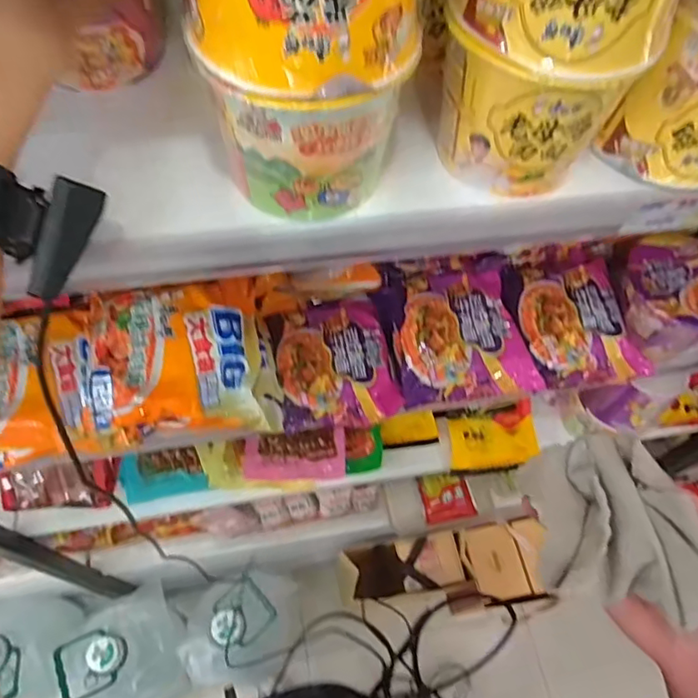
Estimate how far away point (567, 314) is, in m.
0.629
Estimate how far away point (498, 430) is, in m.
0.926
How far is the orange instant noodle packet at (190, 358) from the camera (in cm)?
55.0
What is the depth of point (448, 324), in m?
0.618
